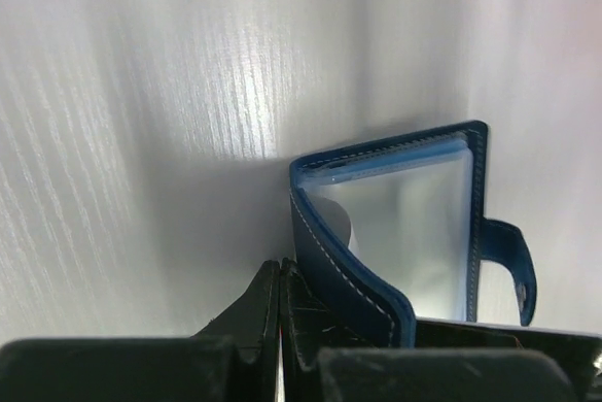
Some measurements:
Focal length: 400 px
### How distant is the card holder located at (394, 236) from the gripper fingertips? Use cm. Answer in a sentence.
The card holder located at (394, 236) lies roughly 5.1 cm from the fingertips.

